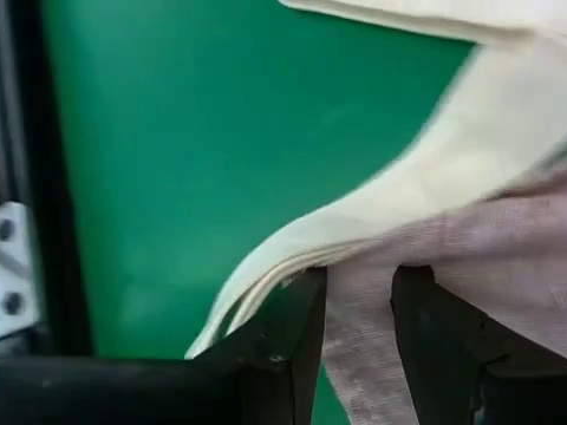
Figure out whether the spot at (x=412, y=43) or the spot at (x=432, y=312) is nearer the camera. the spot at (x=432, y=312)
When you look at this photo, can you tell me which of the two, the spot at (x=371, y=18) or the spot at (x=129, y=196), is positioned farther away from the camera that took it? the spot at (x=129, y=196)
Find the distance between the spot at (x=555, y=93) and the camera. 9.5 cm
